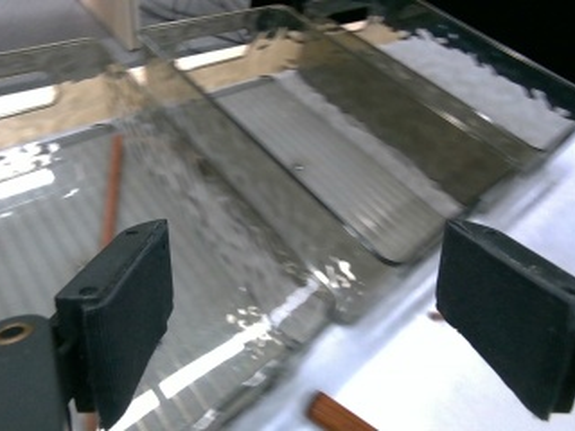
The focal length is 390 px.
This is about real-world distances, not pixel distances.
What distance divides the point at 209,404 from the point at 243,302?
0.063m

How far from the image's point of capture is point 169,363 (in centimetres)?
21.4

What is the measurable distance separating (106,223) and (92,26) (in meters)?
1.879

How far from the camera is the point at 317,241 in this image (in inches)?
9.02

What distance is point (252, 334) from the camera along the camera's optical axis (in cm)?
23.5

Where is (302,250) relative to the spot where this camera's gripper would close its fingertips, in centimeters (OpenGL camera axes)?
(0.4, -1.4, -13.1)

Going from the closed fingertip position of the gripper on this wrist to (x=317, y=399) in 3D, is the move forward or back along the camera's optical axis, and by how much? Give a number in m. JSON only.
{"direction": "forward", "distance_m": 0.096}

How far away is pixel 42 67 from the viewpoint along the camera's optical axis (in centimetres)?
26.8

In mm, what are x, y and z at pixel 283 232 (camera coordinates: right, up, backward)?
(-3, -11, -253)

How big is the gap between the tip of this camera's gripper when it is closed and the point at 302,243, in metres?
0.128

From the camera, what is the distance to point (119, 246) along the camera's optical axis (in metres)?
0.081

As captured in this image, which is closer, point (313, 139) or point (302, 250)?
point (302, 250)

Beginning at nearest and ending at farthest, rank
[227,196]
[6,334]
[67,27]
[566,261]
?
[6,334] < [227,196] < [566,261] < [67,27]

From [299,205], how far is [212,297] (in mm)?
80

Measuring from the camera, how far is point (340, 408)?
8.20 inches

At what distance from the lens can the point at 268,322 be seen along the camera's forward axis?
24.2 cm

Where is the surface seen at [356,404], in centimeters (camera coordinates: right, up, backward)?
(3.9, -10.8, -22.2)

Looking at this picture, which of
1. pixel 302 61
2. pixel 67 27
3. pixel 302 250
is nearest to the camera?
pixel 302 250

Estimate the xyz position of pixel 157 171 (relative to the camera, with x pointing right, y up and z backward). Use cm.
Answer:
(-9.6, 3.2, -28.3)

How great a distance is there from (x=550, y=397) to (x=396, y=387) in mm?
180

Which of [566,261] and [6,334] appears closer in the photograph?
[6,334]

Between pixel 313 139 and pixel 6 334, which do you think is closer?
pixel 6 334

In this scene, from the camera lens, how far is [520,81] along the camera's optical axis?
412 mm

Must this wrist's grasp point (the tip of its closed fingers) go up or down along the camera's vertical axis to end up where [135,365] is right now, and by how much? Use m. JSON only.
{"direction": "down", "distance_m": 0.022}

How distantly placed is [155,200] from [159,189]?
1.1cm

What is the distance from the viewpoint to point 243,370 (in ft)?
0.722

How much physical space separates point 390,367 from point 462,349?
0.180ft
